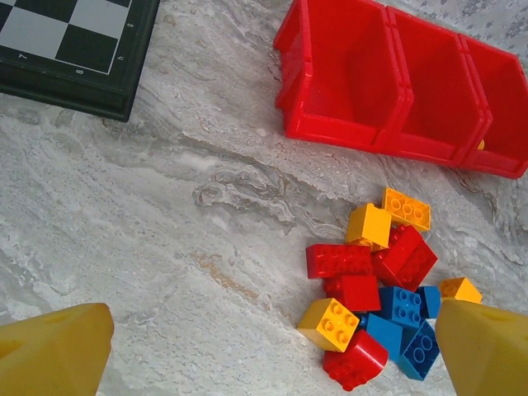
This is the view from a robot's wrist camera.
is the red lego at x=352, y=367 too wide for a gripper opening of 5 centimeters?
No
Relative to the blue lego at x=400, y=303, how far left/right, up/down and forward/back is the red lego at x=352, y=367, using the camera's directions?
Left: 5 centimeters / down: 4 centimeters / back: 3 centimeters
Is the blue lego at x=400, y=303 thinner than 8 centimeters across?
Yes
